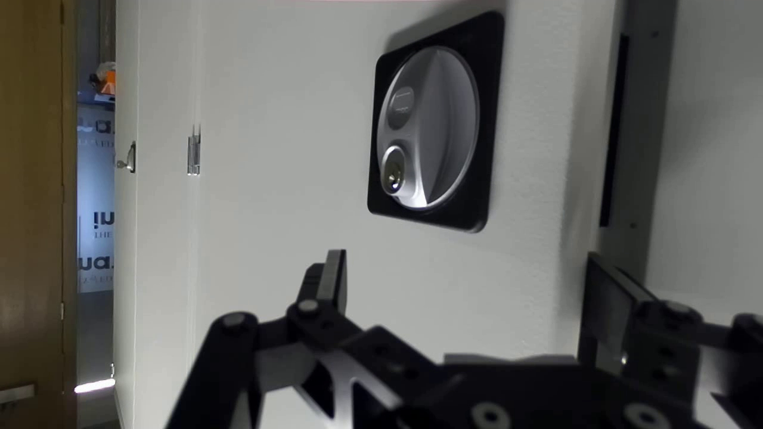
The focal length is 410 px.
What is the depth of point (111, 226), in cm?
256.3
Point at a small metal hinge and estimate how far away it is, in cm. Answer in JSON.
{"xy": [194, 139], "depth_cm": 66.9}
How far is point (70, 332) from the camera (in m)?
2.383
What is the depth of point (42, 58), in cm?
225.7
